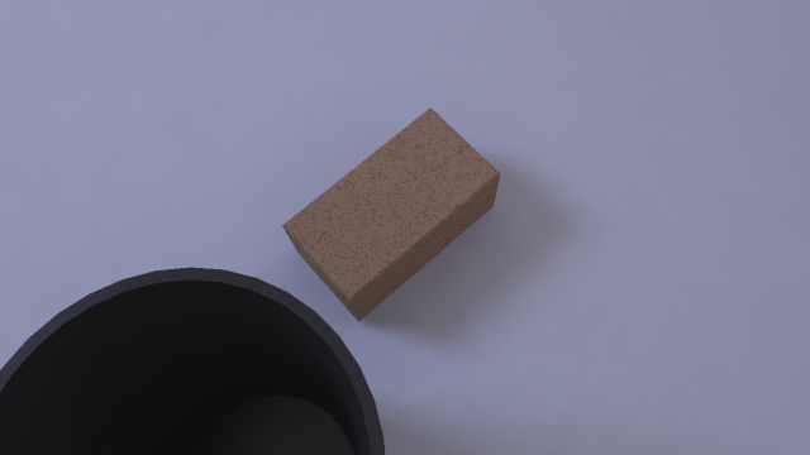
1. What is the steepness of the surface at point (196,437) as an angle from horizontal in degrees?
81°
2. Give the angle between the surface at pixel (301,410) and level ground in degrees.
0°
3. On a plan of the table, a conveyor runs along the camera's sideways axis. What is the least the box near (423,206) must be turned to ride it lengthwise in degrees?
41°
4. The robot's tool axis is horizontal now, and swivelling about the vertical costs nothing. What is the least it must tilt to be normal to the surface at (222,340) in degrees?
8°
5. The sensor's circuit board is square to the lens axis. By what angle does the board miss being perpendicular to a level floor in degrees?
69°
